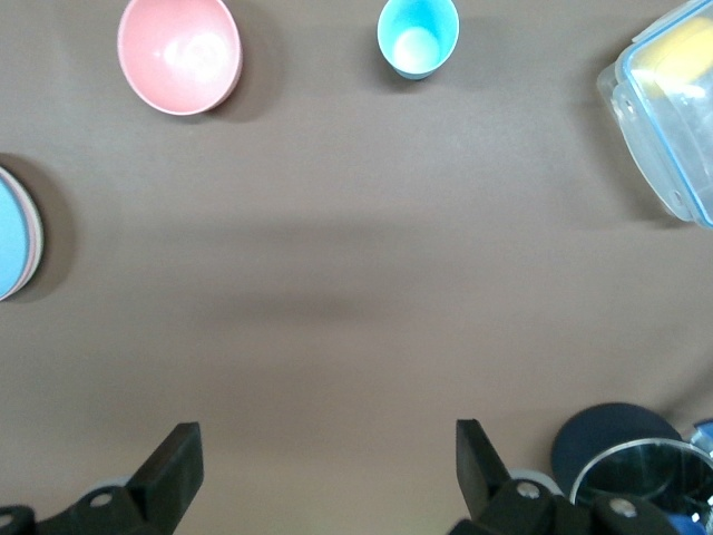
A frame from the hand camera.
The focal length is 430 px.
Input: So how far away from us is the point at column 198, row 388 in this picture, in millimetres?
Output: 610 millimetres.
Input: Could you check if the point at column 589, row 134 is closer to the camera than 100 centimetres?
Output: yes
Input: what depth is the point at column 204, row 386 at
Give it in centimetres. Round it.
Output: 61 centimetres, roughly.
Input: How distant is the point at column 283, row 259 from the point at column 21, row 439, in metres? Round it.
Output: Just about 0.52 metres.
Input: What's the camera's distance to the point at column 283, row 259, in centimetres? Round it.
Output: Estimated at 55 centimetres.
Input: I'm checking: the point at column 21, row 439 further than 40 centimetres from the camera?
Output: yes
